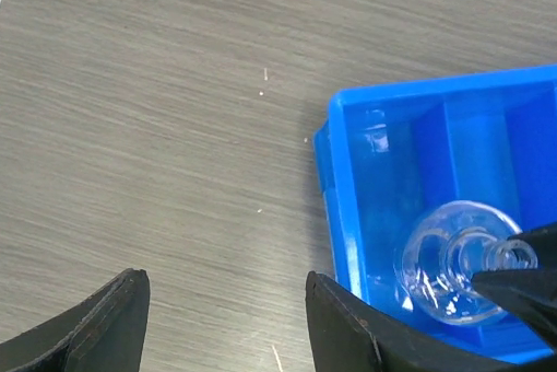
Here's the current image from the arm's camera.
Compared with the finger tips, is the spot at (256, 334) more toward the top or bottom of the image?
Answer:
Bottom.
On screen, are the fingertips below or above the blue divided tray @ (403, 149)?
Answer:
Below.
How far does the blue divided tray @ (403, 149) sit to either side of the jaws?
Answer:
Right by 14.8 cm.
